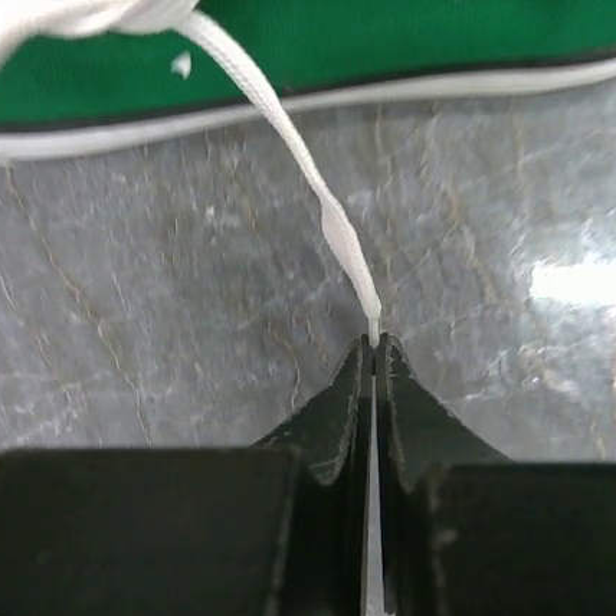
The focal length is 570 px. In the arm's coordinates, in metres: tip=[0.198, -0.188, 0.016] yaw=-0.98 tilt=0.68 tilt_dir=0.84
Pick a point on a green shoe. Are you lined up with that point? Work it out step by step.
Green shoe: pixel (418, 3)
Where the gripper would land, going straight down: (382, 339)
Offset right in the image ≈ 0.014 m
Offset up in the image ≈ 0.077 m
Image right, in the arm's axes = (cos(yaw), sin(yaw)) = (cos(-0.98), sin(-0.98)) = (0.557, -0.830)
Image up, in the arm's axes = (-sin(yaw), cos(yaw)) = (0.830, 0.557)
Move = offset right * image right + offset up * image up = 0.014 * (0.557, -0.830) + 0.077 * (0.830, 0.557) = (0.072, 0.031) m
New position = tip + move = (0.198, -0.188) + (0.072, 0.031) = (0.270, -0.157) m
Distance to move = sqrt(0.072^2 + 0.031^2) = 0.078 m
Lined up (within 0.02 m)? 0.078 >= 0.02, so no
